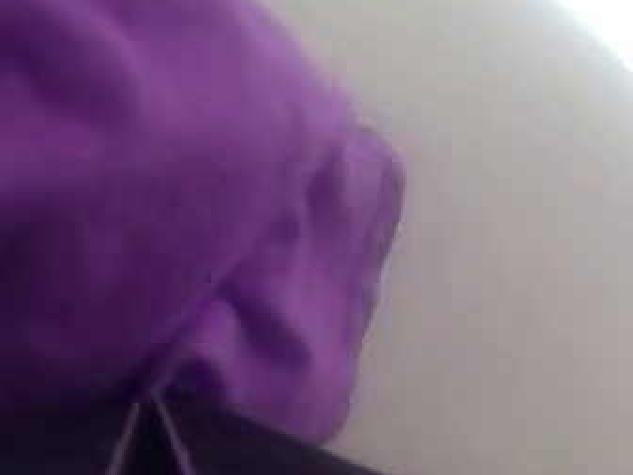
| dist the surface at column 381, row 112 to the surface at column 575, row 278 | 12.5 centimetres |
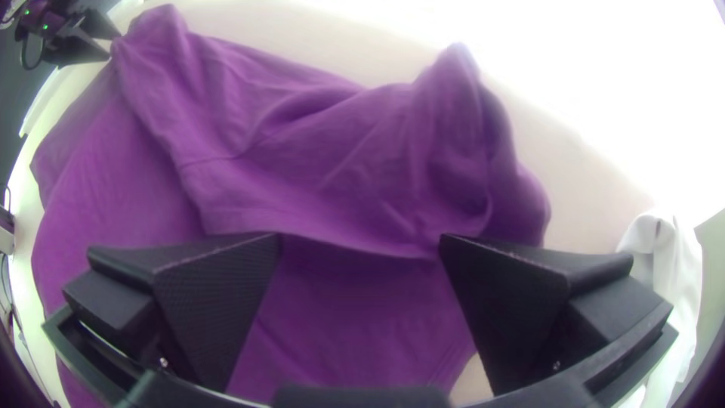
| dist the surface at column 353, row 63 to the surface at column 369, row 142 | 12.1 centimetres |
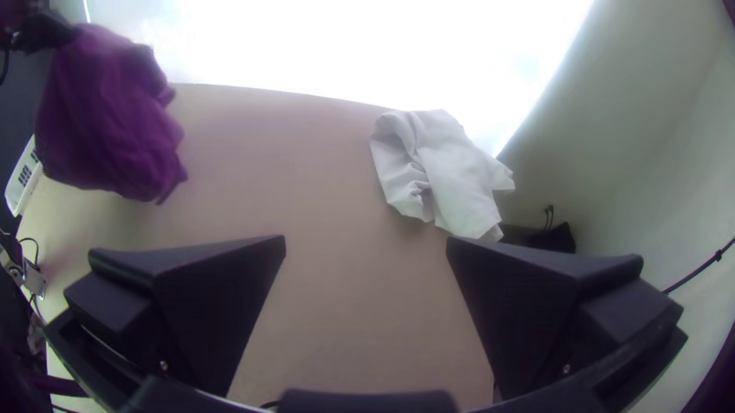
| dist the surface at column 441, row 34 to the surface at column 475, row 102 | 26.9 centimetres |
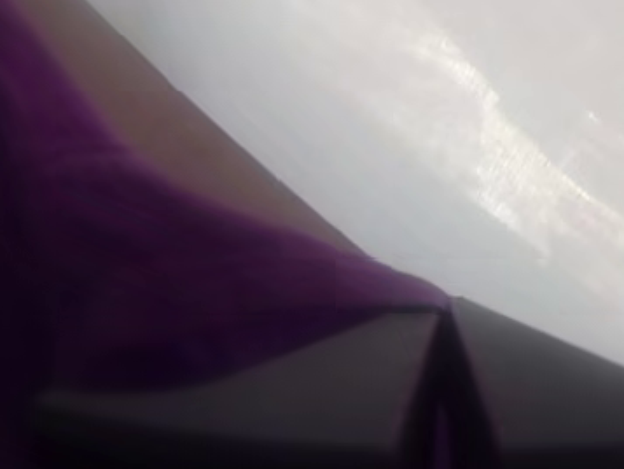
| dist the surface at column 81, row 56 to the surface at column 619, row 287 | 44.8 centimetres |
